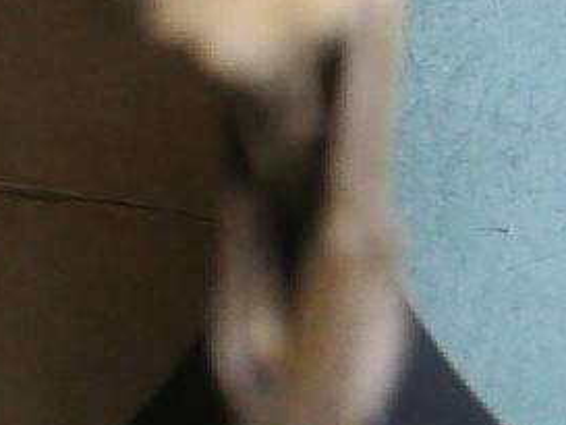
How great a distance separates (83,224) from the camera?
23.9 centimetres

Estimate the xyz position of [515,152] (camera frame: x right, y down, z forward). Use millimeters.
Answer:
(57, -15, 252)

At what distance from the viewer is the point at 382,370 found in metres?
0.096

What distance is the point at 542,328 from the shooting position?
24.5 centimetres

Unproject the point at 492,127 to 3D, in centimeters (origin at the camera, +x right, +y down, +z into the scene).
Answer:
(5.2, -2.1, 25.3)

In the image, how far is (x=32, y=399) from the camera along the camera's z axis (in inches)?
9.21

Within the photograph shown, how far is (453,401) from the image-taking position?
8.9 centimetres

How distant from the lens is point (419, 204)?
250 millimetres

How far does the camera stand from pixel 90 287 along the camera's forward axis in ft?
0.779

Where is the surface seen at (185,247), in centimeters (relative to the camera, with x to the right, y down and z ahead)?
(-2.2, 0.8, 23.9)

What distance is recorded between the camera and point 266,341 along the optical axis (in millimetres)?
99

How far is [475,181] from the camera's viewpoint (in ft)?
0.822
